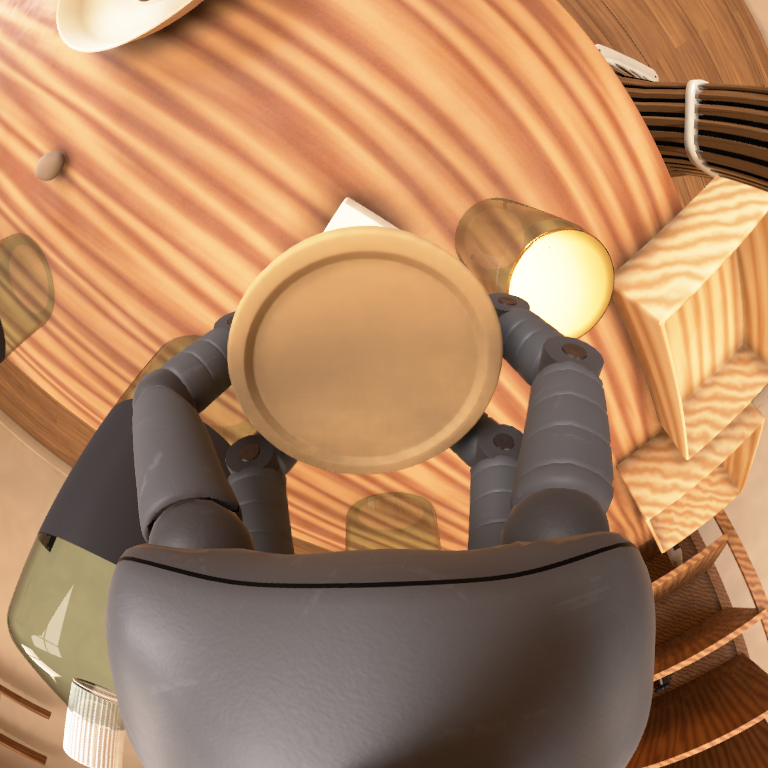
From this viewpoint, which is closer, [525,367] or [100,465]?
[525,367]

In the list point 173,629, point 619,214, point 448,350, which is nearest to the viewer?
point 173,629

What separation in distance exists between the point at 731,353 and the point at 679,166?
46.5 cm

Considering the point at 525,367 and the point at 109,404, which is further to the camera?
the point at 109,404

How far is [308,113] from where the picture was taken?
250mm

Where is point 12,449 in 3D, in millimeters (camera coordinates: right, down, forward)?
(-3108, 548, 1473)

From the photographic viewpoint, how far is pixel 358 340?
3.21 inches

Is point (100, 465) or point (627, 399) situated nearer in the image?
point (100, 465)

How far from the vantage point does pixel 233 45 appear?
187 mm

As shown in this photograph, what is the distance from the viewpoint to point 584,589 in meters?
0.028

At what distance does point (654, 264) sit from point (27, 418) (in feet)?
11.058

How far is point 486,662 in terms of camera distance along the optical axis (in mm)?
22

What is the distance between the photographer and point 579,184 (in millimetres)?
294

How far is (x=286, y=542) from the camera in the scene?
8.1 centimetres

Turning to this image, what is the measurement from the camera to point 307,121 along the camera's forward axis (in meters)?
0.255

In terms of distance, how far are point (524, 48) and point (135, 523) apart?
0.574 m

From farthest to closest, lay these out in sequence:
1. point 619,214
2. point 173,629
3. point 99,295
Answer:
point 99,295
point 619,214
point 173,629

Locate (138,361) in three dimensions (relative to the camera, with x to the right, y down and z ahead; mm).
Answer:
(-377, -35, 414)

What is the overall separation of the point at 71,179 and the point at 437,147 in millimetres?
467

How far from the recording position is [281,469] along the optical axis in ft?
0.354

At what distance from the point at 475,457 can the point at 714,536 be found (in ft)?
11.182

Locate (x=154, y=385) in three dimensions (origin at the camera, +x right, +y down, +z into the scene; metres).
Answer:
(-0.058, 0.000, 0.070)

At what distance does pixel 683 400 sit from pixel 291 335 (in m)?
0.794
